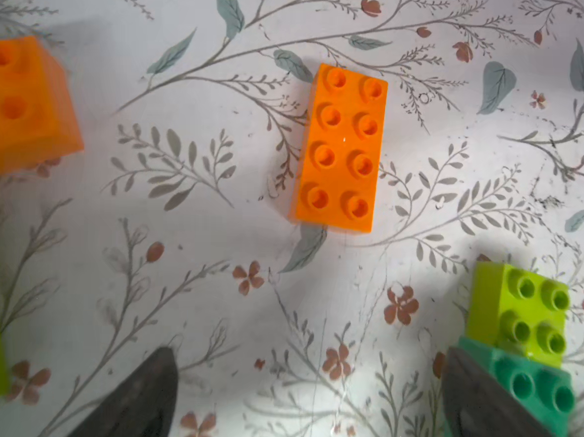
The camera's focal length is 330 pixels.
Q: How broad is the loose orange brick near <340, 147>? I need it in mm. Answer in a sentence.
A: The span of the loose orange brick near <340, 147> from edge to edge is 33 mm.
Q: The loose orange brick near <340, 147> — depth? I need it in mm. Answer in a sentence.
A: Seen from the camera, the loose orange brick near <340, 147> lies at a depth of 138 mm.
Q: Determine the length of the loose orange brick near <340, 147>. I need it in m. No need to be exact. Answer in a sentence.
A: The longest side of the loose orange brick near <340, 147> is approximately 0.06 m.
